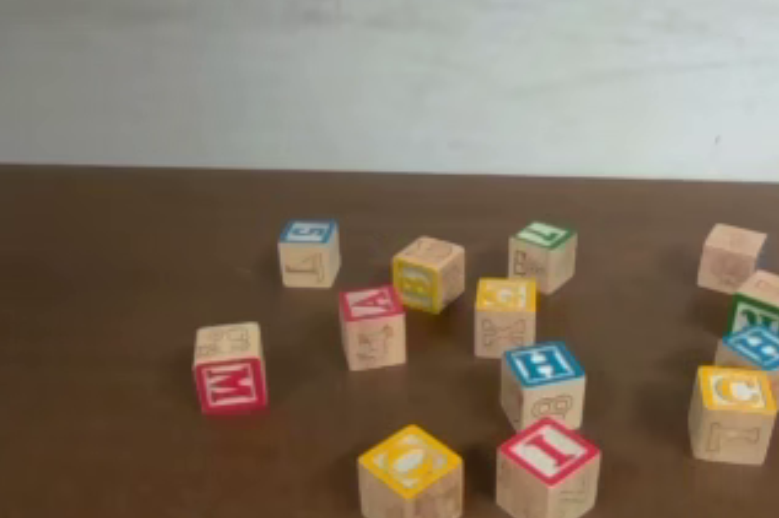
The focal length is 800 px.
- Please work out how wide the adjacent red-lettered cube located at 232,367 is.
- 3.2 centimeters
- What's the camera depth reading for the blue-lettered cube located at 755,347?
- 37.5 centimeters
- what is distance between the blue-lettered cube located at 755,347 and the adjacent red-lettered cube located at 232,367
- 24.6 centimeters
